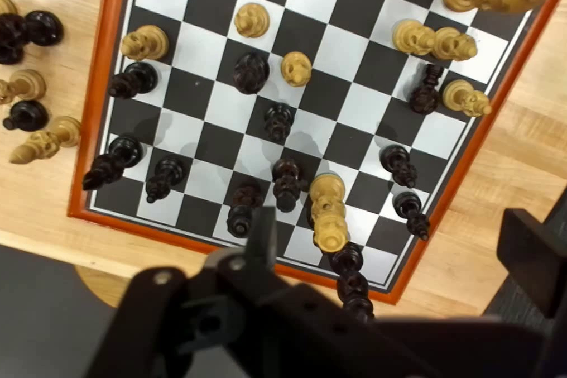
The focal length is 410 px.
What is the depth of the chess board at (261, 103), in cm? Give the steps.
True size ≈ 37.3 cm
Opposite edges: (91, 75), (482, 140)
Size in pixels = √((482 - 91)² + (140 - 75)²) = 396 px
Depth = focal length × true size / size in pixels = 410 × 37.3 / 396 = 38.6 cm
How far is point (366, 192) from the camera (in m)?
0.417
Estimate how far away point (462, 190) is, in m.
0.442
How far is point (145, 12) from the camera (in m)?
0.344
